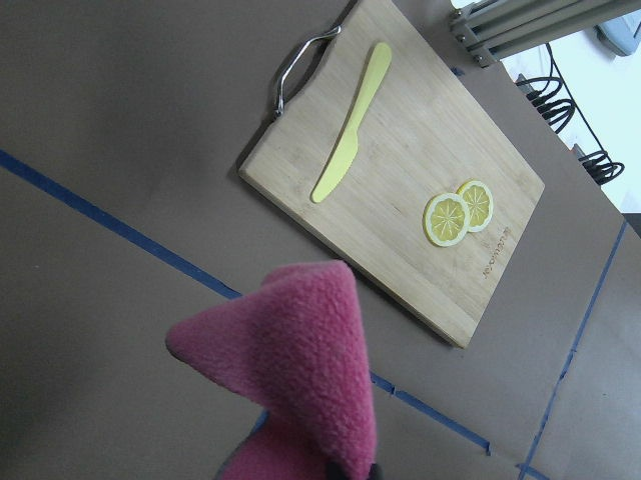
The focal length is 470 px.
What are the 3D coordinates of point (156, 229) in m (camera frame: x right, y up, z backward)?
(-0.133, 0.011, -0.379)

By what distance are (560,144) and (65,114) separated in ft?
1.925

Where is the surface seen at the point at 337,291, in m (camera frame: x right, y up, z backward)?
(0.005, -0.016, -0.154)

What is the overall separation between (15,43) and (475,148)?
44.3 cm

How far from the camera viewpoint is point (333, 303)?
0.494 ft

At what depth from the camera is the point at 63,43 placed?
0.342 meters

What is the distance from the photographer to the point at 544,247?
620mm

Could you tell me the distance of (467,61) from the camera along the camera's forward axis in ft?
1.755

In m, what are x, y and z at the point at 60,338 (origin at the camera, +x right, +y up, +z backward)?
(-0.195, -0.072, -0.348)

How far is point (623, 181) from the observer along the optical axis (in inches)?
31.99

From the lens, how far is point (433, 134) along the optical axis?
1.637 feet

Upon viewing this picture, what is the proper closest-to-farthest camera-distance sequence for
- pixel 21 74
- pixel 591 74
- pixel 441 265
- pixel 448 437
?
pixel 21 74 → pixel 441 265 → pixel 448 437 → pixel 591 74

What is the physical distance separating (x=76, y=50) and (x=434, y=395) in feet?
1.586

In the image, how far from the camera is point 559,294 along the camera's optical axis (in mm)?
640

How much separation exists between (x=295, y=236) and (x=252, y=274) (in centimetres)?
5.5

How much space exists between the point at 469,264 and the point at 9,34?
1.552 feet

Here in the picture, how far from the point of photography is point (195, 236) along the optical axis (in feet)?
1.293

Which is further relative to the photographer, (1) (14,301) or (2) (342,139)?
(2) (342,139)

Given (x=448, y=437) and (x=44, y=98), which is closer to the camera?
(x=44, y=98)

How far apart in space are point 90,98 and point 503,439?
59.5cm

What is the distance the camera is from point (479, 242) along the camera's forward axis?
54.0cm

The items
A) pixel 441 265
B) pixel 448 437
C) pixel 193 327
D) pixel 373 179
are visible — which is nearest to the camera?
pixel 193 327

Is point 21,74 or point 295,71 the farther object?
point 295,71
